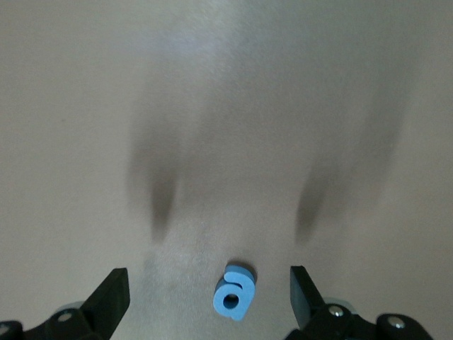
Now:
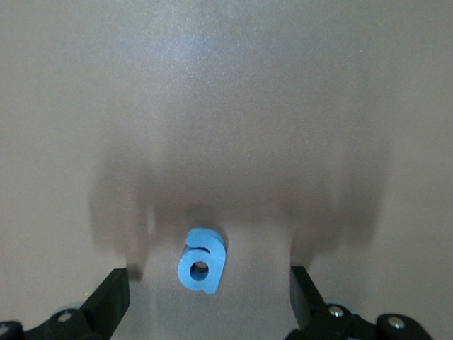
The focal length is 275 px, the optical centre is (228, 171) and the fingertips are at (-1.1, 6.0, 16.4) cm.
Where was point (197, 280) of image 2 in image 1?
[227, 308]
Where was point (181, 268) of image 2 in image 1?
[216, 297]
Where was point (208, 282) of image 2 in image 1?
[237, 311]
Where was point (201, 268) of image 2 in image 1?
[233, 298]
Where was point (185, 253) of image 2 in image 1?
[222, 286]
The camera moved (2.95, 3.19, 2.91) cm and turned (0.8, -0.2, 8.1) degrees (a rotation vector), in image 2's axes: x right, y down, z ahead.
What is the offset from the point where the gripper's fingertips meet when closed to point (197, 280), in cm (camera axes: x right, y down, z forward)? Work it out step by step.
Same point in image 1: (227, 308)
Lens distortion: small
Corrected for the turn = (227, 308) rotated by (-0.8, 0.2, -8.1) degrees = (248, 312)
Shift in x = 248 - 197 = 51 px
Pixels from centre = 248 - 228 = 20 px
Depth = (focal length * move right - pixels from centre * move ahead) / shift = (275 * 2.95 - 20 * 2.91) / 51 = (811.25 - 58.2) / 51 = 753.05 / 51 = 14.8 cm
Right of the camera = (x - centre x) * depth / focal length = (197 - 228) * 14.8 / 275 = -1.7 cm
Down from the camera = (y - centre y) * depth / focal length = (280 - 171) * 14.8 / 275 = 5.9 cm
From the fingertips = (right, down, depth) - fingertips = (-1.7, 5.9, 14.8) - (-1.1, 6.0, 16.4) = (-0.6, -0.1, -1.6) cm
Would the fingertips close on that exact spot? yes
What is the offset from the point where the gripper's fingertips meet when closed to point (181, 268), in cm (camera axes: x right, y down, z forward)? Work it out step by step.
Same point in image 1: (216, 297)
Lens distortion: small
Corrected for the turn = (216, 297) rotated by (-0.8, 0.2, -8.1) degrees = (235, 302)
Shift in x = 235 - 181 = 54 px
Pixels from centre = 235 - 228 = 7 px
Depth = (focal length * move right - pixels from centre * move ahead) / shift = (275 * 2.95 - 7 * 2.91) / 54 = (811.25 - 20.37) / 54 = 790.88 / 54 = 14.6 cm
Right of the camera = (x - centre x) * depth / focal length = (181 - 228) * 14.6 / 275 = -2.5 cm
Down from the camera = (y - centre y) * depth / focal length = (268 - 171) * 14.6 / 275 = 5.1 cm
From the fingertips = (right, down, depth) - fingertips = (-2.5, 5.1, 14.6) - (-1.1, 6.0, 16.4) = (-1.4, -0.9, -1.8) cm
Would the fingertips close on that exact spot? yes
